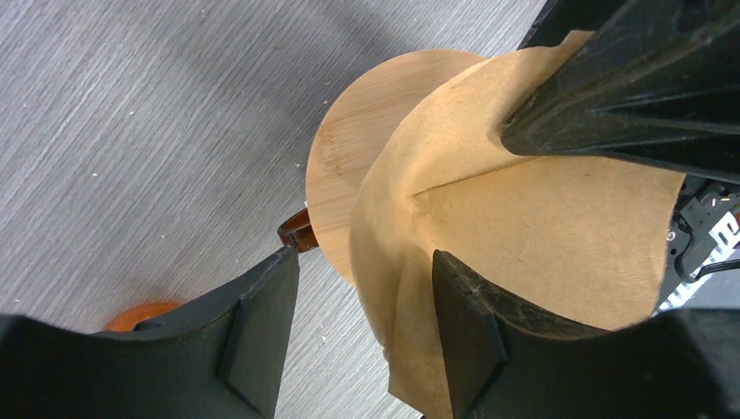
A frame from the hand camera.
remaining fingertip advance to the round wooden disc located at column 379, row 99 = 5.5 cm.
required lateral move for the brown paper coffee filter located at column 551, row 222 = Right.
the round wooden disc located at column 379, row 99 lateral offset relative to the gripper = 0.6 cm to the right.
the brown paper coffee filter located at column 551, row 222 range from camera = 13.8 cm.
